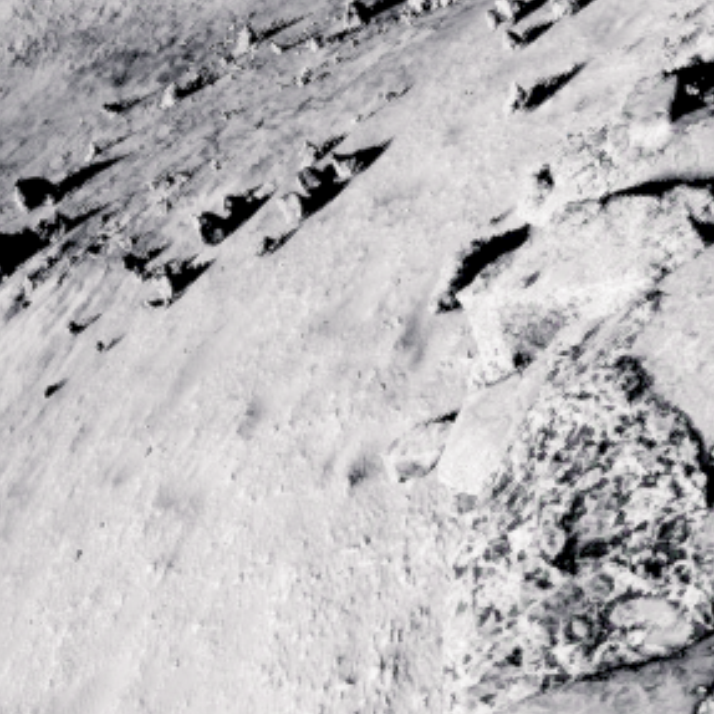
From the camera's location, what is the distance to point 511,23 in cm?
1184

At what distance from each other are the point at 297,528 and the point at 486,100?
5.98 metres

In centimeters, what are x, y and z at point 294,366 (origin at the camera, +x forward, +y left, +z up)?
(789, 52, -13)

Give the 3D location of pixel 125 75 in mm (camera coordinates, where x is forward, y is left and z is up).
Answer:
(66125, 15536, 19538)

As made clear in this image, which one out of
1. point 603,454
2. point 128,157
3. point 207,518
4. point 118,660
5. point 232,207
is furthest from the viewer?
point 128,157

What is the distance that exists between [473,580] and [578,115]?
5211mm

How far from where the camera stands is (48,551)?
9001 millimetres

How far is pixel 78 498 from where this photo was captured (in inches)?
372

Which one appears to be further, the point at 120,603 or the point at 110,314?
the point at 110,314

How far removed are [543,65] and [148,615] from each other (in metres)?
6.86

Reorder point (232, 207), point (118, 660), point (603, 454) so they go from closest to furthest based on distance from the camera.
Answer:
point (603, 454), point (118, 660), point (232, 207)

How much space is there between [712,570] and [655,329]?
1.29 metres

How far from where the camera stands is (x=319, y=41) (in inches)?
1598

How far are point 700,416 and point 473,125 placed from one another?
6.70 m

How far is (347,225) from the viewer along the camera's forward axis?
9.98 metres

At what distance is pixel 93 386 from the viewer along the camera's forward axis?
491 inches

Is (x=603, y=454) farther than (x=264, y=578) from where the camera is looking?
No

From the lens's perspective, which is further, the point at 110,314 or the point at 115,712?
the point at 110,314

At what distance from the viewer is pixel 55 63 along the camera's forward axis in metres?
89.6

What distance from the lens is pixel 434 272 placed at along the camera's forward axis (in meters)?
7.14

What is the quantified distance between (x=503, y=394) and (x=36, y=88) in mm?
86450

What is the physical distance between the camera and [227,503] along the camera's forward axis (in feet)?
22.4

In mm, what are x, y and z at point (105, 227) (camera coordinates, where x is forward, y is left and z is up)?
(24185, 6391, 3242)
